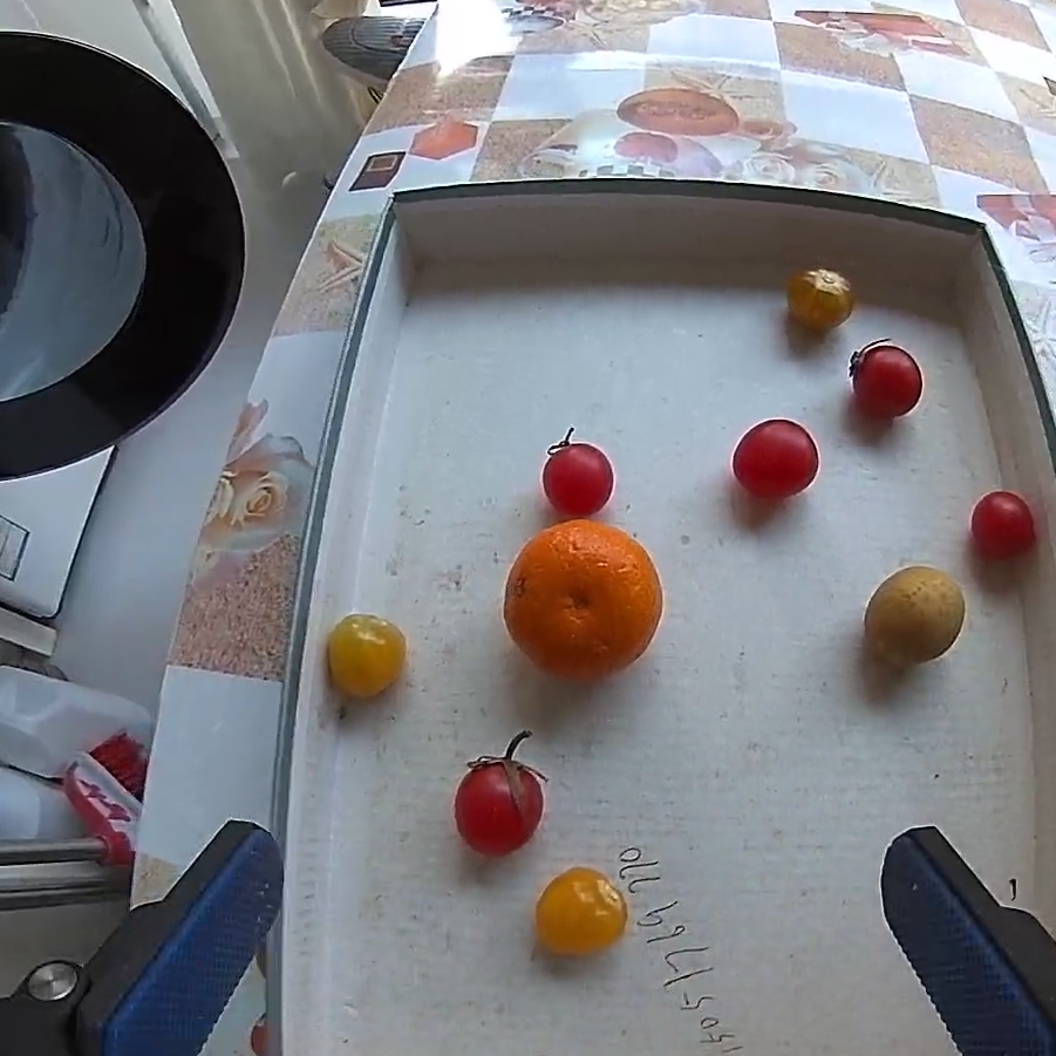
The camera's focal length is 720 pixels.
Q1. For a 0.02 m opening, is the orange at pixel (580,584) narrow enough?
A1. no

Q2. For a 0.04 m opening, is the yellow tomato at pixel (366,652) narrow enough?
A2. yes

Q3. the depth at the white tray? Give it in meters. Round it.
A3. 0.18 m

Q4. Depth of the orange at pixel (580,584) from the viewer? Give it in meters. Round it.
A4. 0.17 m

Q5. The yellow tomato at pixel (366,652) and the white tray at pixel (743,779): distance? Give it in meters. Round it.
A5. 0.10 m

